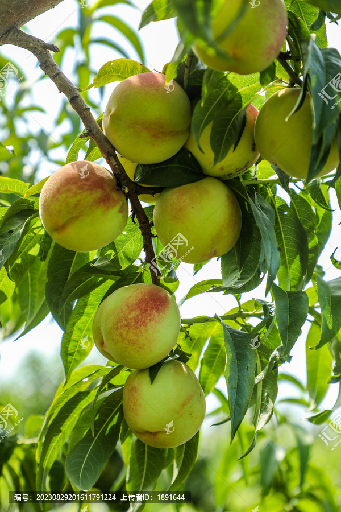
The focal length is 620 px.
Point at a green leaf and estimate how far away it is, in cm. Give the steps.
Location: (238, 372)
Opposite edges: (231, 442), (237, 330)
Span in pixels = √((237 − 231)² + (442 − 330)²) = 112 px
True span ≈ 8.5 cm
Distance from the camera = focal length × true span / span in pixels = 620 × 8.5 / 112 = 47.1 cm
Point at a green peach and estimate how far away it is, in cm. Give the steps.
Location: (82, 206)
Opposite edges: (59, 168), (105, 244)
Span in pixels = √((105 − 59)² + (244 − 168)²) = 89 px
True span ≈ 7.0 cm
Distance from the camera = focal length × true span / span in pixels = 620 × 7.0 / 89 = 48.8 cm
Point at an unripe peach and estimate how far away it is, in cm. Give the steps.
Location: (147, 118)
Opposite edges: (142, 162), (152, 73)
Span in pixels = √((152 − 142)² + (162 − 73)²) = 90 px
True span ≈ 6.8 cm
Distance from the camera = focal length × true span / span in pixels = 620 × 6.8 / 90 = 46.8 cm
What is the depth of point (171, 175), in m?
0.484
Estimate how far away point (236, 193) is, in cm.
50.7
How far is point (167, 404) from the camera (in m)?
0.508
